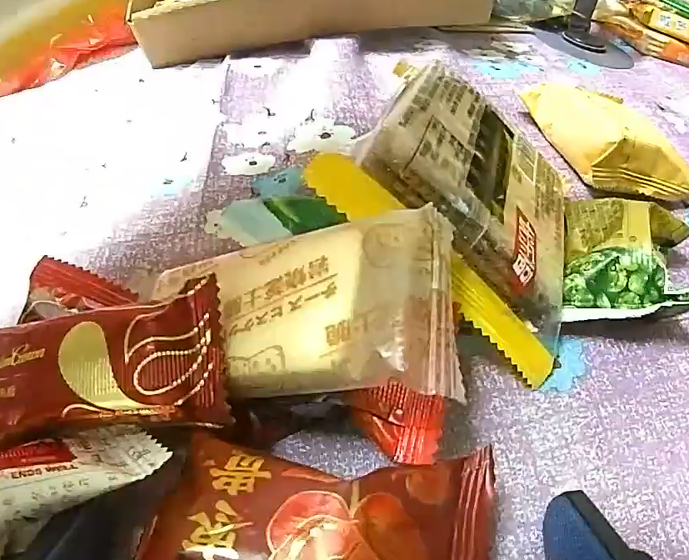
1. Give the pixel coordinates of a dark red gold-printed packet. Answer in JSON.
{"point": [92, 369]}
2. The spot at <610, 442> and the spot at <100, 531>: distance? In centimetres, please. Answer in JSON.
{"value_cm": 12.8}
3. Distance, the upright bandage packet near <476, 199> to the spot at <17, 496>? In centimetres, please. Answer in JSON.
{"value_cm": null}
